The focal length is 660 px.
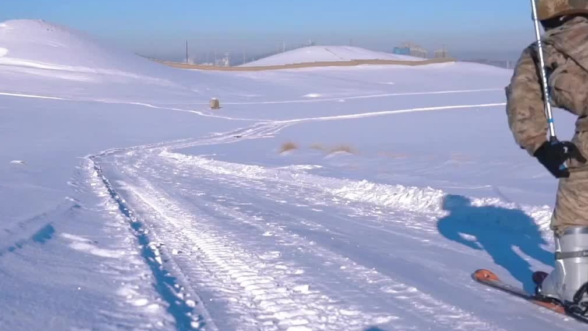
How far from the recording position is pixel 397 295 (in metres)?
4.30

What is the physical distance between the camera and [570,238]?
3686 millimetres

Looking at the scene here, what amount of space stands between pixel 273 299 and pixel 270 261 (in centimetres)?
99

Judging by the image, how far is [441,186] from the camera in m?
8.98

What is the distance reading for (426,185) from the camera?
8975 mm

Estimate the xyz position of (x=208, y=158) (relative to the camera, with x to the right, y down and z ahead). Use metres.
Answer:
(-1.84, -0.14, 14.11)

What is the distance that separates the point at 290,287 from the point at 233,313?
2.10 ft

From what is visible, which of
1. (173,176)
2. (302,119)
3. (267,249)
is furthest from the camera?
(302,119)

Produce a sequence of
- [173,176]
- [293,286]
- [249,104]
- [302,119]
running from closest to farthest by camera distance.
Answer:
[293,286] → [173,176] → [302,119] → [249,104]

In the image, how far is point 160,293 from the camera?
413 centimetres

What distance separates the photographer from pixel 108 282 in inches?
171

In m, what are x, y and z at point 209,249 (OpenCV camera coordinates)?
(-0.70, 0.69, 5.43)

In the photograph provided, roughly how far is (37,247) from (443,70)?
7572 cm

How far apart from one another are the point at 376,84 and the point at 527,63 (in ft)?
190

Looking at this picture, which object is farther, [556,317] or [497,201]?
[497,201]

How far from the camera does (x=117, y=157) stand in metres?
15.2

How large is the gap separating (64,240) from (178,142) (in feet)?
47.2

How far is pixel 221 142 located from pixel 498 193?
12088 millimetres

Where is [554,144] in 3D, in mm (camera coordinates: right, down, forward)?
(1349, -110, 3491)

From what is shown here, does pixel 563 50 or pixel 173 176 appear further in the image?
pixel 173 176

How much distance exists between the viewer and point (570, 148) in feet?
11.4

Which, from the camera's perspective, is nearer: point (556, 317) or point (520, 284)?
point (556, 317)

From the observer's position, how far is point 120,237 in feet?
19.2
